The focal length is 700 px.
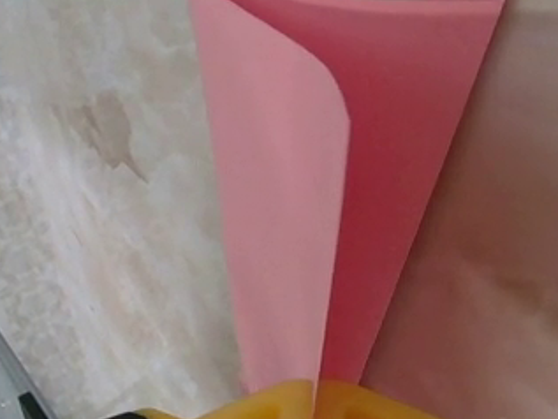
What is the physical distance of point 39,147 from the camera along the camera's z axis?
29.8cm

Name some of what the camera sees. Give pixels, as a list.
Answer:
- paper (330, 164)

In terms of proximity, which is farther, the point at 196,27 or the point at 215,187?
the point at 215,187

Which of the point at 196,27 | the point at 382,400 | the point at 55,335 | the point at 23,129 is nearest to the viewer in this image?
the point at 382,400

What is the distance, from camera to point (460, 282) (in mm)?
110

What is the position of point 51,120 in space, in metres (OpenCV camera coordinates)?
(-0.087, -0.035, 0.269)

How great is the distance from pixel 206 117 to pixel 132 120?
0.047 metres

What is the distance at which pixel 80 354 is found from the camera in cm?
37.5

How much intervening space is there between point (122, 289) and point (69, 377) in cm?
18.4

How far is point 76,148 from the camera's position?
0.255 meters

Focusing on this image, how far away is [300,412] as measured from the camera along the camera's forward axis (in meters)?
0.082

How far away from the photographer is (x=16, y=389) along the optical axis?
674 mm

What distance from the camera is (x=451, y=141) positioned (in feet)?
0.328

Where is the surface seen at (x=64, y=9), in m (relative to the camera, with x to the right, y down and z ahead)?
(-0.067, -0.063, 0.216)

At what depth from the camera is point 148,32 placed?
0.560 ft

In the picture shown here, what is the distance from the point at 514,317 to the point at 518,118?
3.1 cm

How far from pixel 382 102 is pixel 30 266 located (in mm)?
350
